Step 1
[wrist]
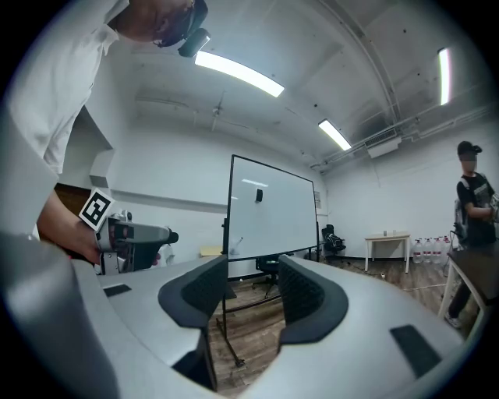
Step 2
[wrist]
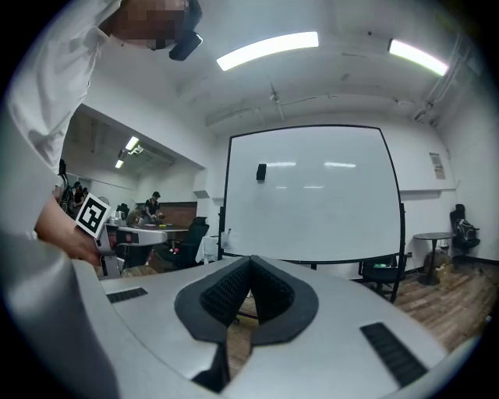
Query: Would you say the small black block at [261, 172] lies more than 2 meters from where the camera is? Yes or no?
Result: No
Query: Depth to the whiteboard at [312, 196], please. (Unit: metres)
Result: 0.64 meters
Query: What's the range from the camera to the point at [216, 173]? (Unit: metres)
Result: 2.69 meters
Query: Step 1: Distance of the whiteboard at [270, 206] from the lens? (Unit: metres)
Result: 1.14 meters
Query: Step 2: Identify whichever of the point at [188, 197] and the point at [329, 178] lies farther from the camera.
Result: The point at [188, 197]
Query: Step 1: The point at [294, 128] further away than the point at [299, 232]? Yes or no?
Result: Yes
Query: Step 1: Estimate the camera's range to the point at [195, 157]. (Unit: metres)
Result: 2.15 meters
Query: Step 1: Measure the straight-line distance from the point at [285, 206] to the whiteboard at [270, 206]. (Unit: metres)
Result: 0.22 meters
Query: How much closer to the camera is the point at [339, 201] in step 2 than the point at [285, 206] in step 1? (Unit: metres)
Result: 0.67 meters
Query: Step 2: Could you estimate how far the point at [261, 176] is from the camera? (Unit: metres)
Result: 0.73 meters
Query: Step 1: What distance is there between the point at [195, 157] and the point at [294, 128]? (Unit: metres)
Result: 2.41 meters
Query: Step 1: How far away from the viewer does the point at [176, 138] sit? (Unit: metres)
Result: 2.02 meters
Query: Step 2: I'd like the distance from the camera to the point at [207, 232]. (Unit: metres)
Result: 2.06 meters
